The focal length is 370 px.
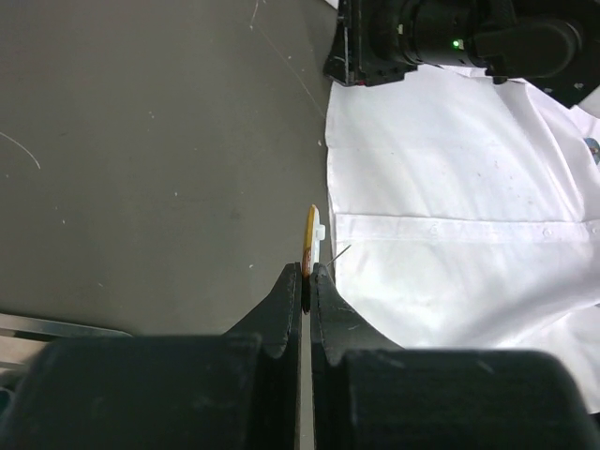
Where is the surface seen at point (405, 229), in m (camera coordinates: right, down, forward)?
(0.120, 0.004, 0.436)

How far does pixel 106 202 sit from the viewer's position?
0.354 metres

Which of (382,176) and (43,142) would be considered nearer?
(43,142)

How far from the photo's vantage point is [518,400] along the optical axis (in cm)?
3.0

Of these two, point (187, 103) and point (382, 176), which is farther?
point (382, 176)

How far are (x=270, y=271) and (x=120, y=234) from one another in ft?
0.500

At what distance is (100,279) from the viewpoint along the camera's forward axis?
345 mm

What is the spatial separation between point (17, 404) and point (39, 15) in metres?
0.461

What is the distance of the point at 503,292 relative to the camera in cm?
45.3

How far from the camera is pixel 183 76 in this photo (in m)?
0.388

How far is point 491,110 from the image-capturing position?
491mm

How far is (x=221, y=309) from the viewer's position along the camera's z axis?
0.372 meters

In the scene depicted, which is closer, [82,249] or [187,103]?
[82,249]

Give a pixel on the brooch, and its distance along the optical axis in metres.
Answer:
(311,235), 0.149 metres

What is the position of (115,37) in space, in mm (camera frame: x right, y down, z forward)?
(-196, -195, 374)

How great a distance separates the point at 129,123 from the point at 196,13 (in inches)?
5.75

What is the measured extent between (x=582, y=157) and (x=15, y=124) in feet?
2.292

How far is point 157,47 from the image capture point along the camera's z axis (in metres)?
0.384
